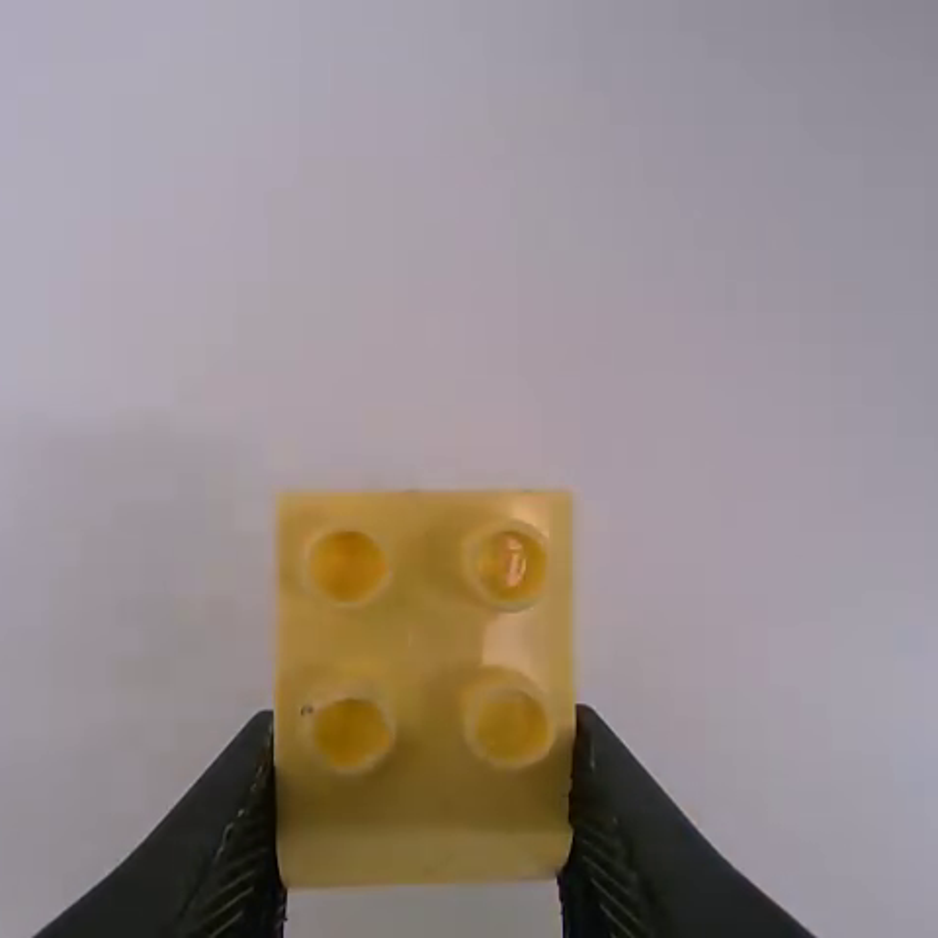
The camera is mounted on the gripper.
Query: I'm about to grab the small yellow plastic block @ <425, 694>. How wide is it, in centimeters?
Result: 3.1 cm
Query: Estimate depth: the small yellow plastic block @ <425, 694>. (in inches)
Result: 3.1 in
